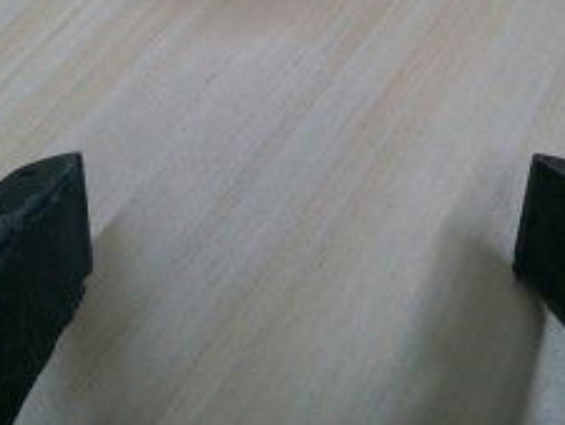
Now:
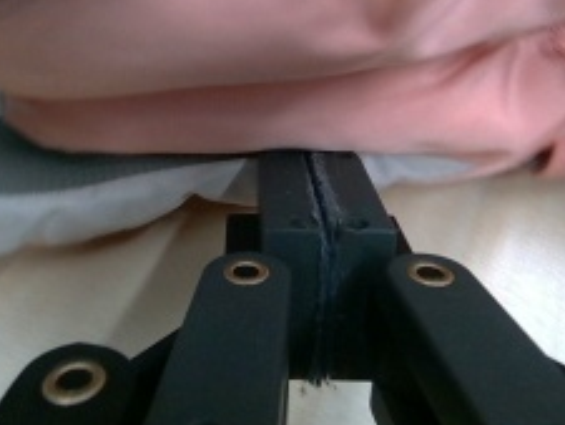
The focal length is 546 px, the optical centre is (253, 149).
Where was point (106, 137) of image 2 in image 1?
out of view
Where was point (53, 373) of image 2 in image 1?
on the gripper
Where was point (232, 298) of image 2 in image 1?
on the gripper
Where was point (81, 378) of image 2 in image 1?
on the gripper
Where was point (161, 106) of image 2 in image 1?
out of view
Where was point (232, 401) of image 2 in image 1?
on the gripper
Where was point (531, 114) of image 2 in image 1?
out of view
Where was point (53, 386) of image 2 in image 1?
on the gripper
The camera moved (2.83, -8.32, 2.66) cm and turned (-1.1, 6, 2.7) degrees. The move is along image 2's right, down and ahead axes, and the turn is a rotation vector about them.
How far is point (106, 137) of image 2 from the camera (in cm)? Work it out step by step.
In image 1: out of view, so can't triangulate
Depth ≈ 9.1 cm
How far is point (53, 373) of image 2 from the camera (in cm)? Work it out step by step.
In image 1: it moves with the camera, so can't triangulate
Depth ≈ 5.7 cm
